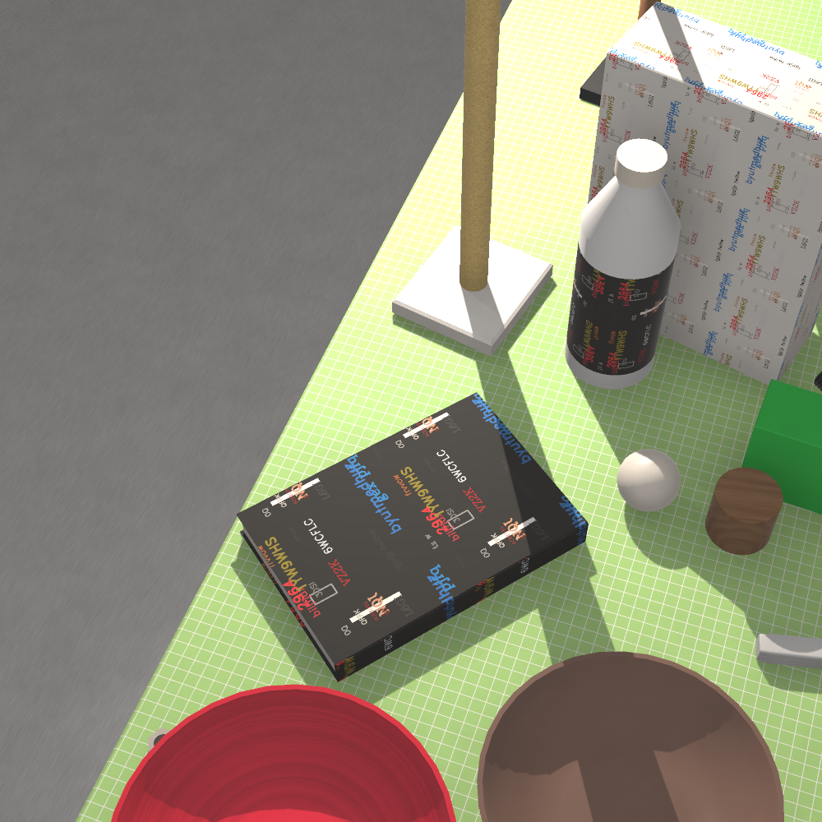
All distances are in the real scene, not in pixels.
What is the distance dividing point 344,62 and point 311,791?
177.0 cm

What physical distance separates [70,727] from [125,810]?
890 mm

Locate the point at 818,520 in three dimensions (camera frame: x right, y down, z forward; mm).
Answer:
(260, 70, 829)

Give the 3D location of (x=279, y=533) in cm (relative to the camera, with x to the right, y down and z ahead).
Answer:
(-8.2, 7.5, 80.4)

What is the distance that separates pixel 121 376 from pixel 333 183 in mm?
492

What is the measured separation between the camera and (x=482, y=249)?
2.966 ft

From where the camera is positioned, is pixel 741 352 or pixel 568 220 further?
pixel 568 220

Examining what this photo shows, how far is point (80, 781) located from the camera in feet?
4.854

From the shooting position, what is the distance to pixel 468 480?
0.827m

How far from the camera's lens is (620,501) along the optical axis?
2.758 feet

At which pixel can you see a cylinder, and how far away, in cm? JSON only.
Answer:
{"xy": [743, 510], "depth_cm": 79.1}

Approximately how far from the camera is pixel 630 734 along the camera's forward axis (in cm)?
73.7

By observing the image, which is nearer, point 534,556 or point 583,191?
point 534,556

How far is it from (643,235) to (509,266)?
0.174m

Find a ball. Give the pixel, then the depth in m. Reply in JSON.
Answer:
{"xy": [648, 480], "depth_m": 0.806}

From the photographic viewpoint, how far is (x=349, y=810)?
71.2 centimetres

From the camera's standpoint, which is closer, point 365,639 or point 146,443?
point 365,639

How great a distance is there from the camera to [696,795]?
28.16 inches

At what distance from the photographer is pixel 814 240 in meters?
0.788
